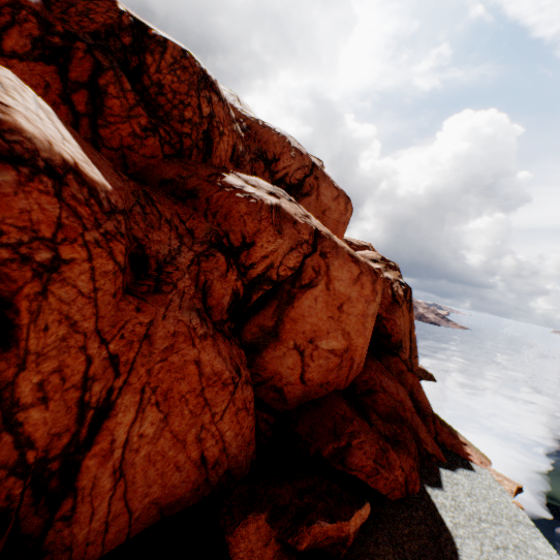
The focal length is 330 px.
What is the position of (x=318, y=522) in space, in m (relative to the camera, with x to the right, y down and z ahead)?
(1.25, 7.80, 11.05)

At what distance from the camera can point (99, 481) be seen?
969cm

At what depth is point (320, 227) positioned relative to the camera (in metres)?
21.5

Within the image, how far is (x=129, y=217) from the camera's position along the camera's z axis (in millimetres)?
10655

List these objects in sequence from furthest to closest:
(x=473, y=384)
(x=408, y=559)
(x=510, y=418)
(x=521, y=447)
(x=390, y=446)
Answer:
(x=473, y=384) > (x=510, y=418) > (x=521, y=447) > (x=390, y=446) > (x=408, y=559)

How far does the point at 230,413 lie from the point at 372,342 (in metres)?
19.0

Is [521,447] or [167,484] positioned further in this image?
[521,447]

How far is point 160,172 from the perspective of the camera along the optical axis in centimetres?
1606

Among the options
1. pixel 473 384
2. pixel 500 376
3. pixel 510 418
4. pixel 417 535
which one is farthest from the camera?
pixel 500 376

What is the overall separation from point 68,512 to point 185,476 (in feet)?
12.8

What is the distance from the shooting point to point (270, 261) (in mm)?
16768

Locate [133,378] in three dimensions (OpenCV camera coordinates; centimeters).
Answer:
(-453, 302, 1035)

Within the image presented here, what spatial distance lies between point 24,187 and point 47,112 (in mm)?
3669

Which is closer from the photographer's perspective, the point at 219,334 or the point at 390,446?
the point at 219,334

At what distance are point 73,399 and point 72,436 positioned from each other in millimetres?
1104

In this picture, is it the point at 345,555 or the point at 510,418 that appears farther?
the point at 510,418

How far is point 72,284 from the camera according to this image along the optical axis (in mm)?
7851

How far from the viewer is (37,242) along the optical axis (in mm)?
6845

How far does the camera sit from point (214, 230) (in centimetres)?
1538

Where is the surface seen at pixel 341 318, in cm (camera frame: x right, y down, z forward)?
(393, 242, 2134)

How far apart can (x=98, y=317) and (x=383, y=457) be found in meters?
16.1

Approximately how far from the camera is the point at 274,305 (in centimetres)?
1897

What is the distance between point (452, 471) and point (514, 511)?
4.08 m
